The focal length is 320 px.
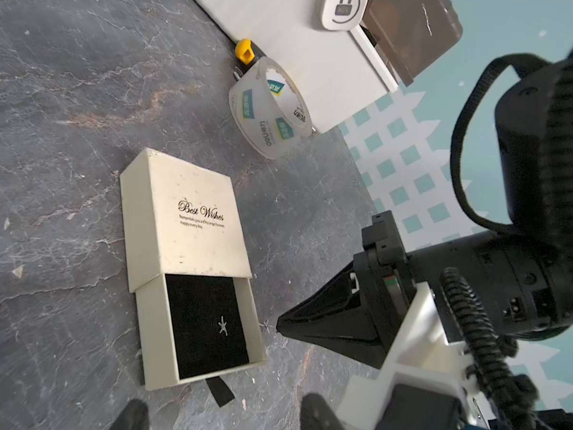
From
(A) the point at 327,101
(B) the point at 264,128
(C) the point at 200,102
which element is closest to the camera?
(C) the point at 200,102

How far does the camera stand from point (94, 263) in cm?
16.8

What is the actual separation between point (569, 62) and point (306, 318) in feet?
0.66

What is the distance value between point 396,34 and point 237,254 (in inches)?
15.17

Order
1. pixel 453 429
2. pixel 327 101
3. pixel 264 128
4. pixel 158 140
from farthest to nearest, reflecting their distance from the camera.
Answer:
pixel 327 101 > pixel 264 128 > pixel 158 140 > pixel 453 429

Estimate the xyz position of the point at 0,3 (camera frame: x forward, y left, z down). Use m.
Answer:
(0.184, 0.186, -0.130)

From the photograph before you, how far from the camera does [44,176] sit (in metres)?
0.16

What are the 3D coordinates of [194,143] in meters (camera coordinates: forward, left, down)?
(0.295, 0.088, -0.063)

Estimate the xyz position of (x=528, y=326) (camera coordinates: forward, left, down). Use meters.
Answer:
(0.207, -0.131, 0.059)

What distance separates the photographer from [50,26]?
0.690 ft

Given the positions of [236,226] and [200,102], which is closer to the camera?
[236,226]

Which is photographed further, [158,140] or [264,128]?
[264,128]

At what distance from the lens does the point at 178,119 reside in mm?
289

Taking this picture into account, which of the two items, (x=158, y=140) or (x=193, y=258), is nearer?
(x=193, y=258)

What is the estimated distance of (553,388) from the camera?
0.64 m

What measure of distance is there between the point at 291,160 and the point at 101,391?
0.36 m

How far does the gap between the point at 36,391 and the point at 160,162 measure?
134 mm

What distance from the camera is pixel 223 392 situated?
20.7cm

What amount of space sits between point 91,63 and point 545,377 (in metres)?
0.82

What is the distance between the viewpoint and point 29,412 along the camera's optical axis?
117 mm

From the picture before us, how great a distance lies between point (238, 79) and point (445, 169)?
456mm

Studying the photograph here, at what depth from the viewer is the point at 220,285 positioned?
219 mm

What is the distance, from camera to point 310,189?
0.47m
